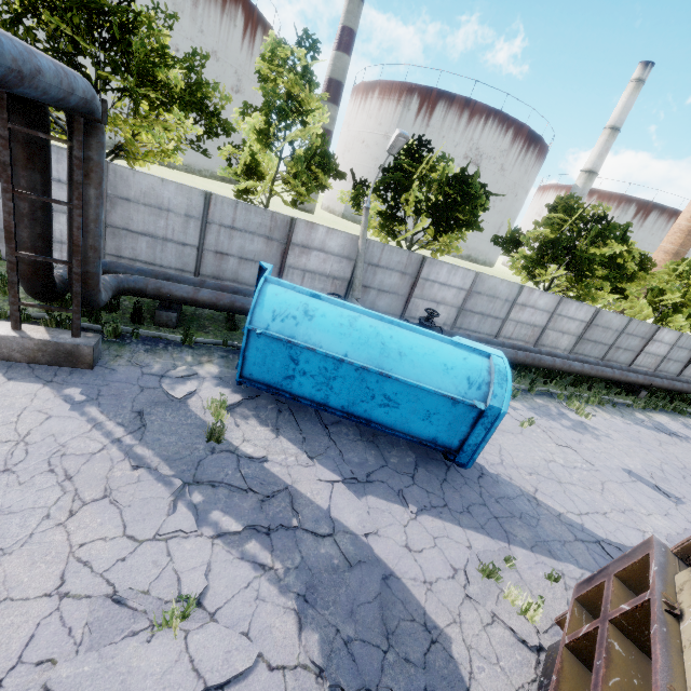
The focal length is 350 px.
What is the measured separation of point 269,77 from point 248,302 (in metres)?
12.5

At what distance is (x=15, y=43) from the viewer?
12.3 ft

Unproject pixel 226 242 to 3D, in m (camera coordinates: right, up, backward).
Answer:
(-4.22, 3.65, -12.22)

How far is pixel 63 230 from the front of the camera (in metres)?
10.8

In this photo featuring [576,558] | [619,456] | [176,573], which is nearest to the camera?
[176,573]

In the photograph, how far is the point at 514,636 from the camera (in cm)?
505

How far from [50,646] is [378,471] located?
5345 millimetres

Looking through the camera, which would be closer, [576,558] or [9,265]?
[9,265]

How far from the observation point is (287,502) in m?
5.89

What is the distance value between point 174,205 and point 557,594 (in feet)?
45.2

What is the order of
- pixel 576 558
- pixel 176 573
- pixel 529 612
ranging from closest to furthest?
1. pixel 176 573
2. pixel 529 612
3. pixel 576 558

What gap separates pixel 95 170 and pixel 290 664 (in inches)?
336

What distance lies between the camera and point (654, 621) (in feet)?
10.7

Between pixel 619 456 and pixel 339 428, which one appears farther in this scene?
pixel 619 456

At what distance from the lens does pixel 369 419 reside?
25.1 feet

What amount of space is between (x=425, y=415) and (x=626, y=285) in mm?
23488

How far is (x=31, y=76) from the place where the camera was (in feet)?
13.1

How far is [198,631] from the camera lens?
397cm

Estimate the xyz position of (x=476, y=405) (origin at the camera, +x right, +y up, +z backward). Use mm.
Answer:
(2636, -1204, -6941)

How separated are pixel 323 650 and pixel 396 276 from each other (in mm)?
12802

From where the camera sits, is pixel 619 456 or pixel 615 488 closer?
pixel 615 488

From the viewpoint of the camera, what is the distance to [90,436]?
5.91 metres

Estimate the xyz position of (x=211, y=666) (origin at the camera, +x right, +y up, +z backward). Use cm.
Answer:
(-144, -344, -370)
